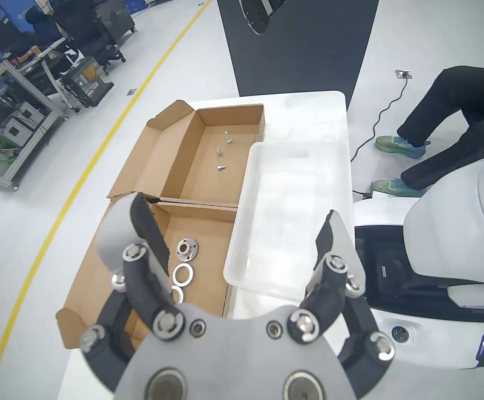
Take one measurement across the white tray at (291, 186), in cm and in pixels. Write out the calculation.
True span ≈ 32.2 cm
Edge pixels: (277, 297), (310, 144)
Span in pixels = √((310 - 277)² + (297 - 144)²) = 157 px
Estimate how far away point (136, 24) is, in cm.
393.7
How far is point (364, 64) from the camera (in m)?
1.608
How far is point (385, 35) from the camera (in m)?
1.761
